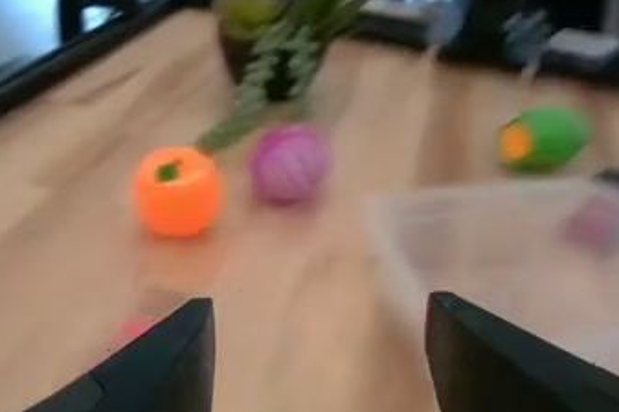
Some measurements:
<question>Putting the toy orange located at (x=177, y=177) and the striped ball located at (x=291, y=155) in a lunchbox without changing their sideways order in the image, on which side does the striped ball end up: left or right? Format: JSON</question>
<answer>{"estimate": "right"}</answer>
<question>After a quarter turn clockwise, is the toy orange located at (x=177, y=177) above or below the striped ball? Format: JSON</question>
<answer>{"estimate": "above"}</answer>
